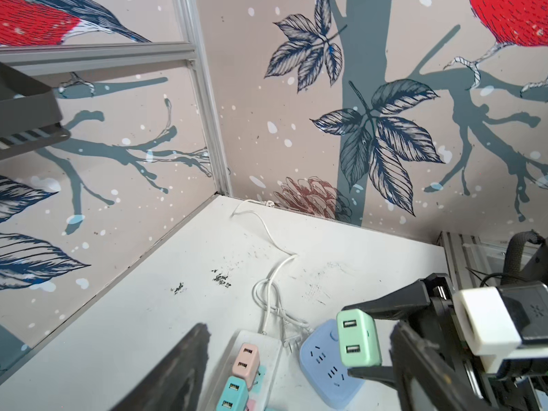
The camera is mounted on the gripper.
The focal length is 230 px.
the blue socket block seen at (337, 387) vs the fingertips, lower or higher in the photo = lower
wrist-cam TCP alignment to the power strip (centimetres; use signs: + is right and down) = (-4.5, +28.6)
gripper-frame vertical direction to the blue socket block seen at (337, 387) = down
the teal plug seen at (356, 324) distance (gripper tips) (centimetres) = 12.9
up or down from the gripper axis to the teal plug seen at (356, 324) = down
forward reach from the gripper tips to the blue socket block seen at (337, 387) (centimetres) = 12.4
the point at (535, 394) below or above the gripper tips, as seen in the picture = below
